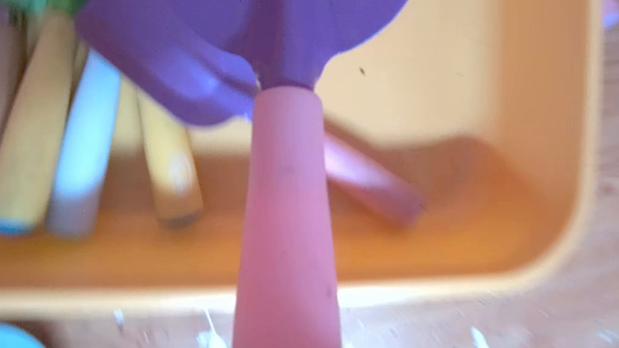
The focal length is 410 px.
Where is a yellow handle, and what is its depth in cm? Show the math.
Position in the image: (20, 182)
Opposite edges: (6, 233), (69, 17)
Size in the image = sqrt((69 - 6)^2 + (233 - 17)^2) = 225 px
Real size ≈ 10.0 cm
Distance from the camera = focal length * real size / size in the image = 410 * 10.0 / 225 = 18.2 cm
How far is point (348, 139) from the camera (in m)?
0.248
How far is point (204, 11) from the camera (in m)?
0.116
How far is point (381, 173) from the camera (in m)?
0.231
